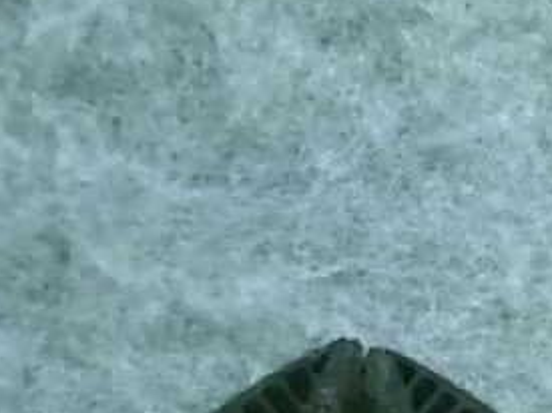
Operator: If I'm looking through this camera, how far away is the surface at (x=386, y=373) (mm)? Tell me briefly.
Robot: Looks like 118 mm.
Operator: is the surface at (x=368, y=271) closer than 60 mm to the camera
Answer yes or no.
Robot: No.
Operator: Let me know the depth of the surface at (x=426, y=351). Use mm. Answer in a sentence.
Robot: It's roughly 136 mm from the lens.
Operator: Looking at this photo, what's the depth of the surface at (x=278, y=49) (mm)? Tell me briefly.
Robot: Roughly 137 mm.
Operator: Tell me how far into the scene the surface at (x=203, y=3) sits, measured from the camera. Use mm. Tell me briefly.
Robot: 139 mm.
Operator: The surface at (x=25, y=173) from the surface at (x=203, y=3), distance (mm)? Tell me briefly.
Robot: About 37 mm.
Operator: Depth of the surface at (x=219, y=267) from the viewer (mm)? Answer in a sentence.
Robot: Its depth is about 139 mm.
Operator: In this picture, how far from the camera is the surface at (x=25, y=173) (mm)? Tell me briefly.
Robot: Roughly 143 mm from the viewpoint.
